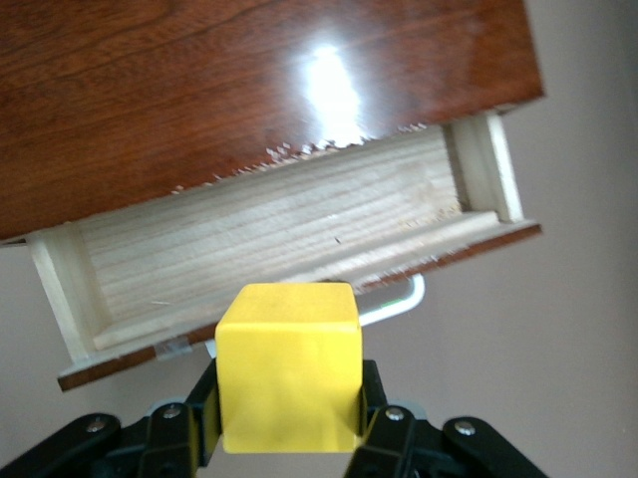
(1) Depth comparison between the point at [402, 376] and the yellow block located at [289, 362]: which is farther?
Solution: The point at [402, 376].
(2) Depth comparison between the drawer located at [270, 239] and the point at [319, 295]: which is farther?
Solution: The drawer located at [270, 239].
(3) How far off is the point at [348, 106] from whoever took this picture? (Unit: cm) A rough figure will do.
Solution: 22cm.
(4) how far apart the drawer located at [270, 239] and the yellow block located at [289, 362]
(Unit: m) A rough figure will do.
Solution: 0.18m.
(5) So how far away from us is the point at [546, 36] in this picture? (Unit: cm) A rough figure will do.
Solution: 48cm.
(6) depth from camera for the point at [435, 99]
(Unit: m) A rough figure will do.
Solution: 0.23m.
